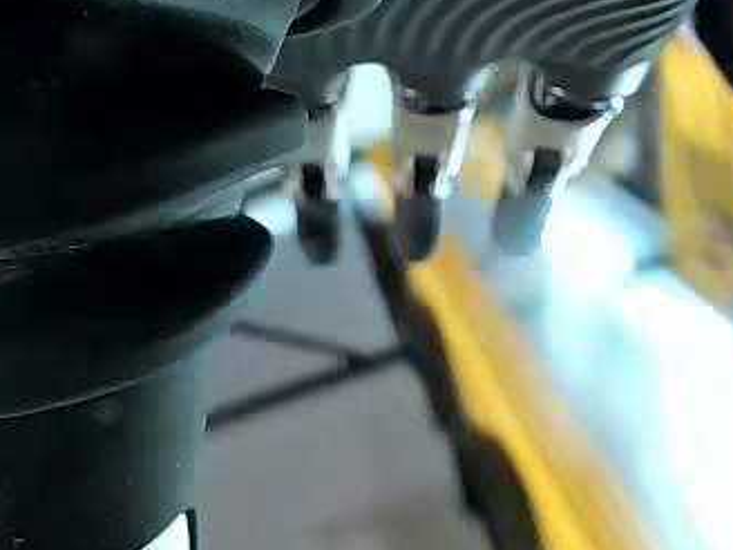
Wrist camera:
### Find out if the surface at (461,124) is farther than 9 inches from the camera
no

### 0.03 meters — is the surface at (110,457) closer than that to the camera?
no

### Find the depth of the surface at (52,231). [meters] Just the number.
0.053

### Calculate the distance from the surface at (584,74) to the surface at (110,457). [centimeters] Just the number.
10.5

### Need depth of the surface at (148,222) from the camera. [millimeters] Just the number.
61

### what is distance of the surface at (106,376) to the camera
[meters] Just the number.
0.059

